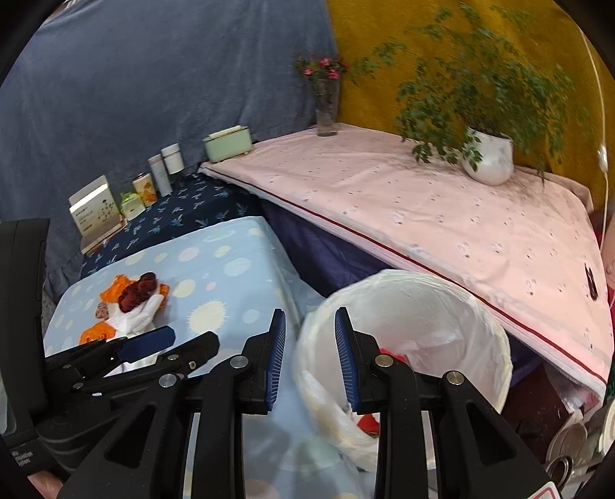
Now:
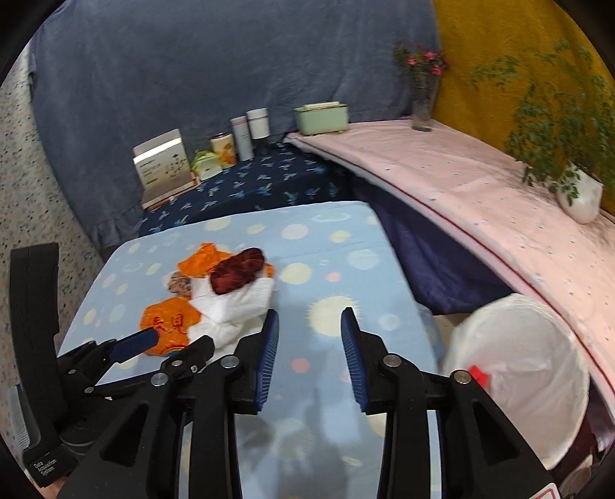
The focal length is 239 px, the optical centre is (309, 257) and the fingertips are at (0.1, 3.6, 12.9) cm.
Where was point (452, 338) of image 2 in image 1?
[305, 323]
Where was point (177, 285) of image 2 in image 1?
[100, 311]
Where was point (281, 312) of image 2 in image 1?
[170, 320]
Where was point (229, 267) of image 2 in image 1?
[129, 290]
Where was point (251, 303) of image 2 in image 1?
[141, 314]
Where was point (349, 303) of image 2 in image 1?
[220, 305]
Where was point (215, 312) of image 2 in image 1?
[122, 326]
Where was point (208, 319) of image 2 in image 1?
[119, 332]
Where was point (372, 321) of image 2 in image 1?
[236, 318]
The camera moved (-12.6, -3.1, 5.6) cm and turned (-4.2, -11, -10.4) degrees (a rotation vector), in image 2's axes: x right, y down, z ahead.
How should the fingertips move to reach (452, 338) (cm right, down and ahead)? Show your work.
In image 1: (305, 323)
Lens distortion: too large to triangulate
Estimated depth ≈ 22.3 cm
Right of the camera ≈ 16.3 cm
Down from the camera ≈ 9.1 cm
Offset = (right, down, depth) − fingertips = (16.3, 9.1, 22.3) − (0.1, 3.6, 12.9) = (16.2, 5.5, 9.4) cm
Is that point where the fingertips would close? no
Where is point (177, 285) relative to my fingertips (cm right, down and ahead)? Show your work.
In image 1: (100, 311)
Lens distortion: too large to triangulate
Estimated depth ≈ 31.2 cm
Right of the camera ≈ -19.4 cm
Down from the camera ≈ 4.0 cm
Offset = (right, down, depth) − fingertips = (-19.4, 4.0, 31.2) − (0.1, 3.6, 12.9) = (-19.5, 0.4, 18.3) cm
Is that point where the fingertips would close? no
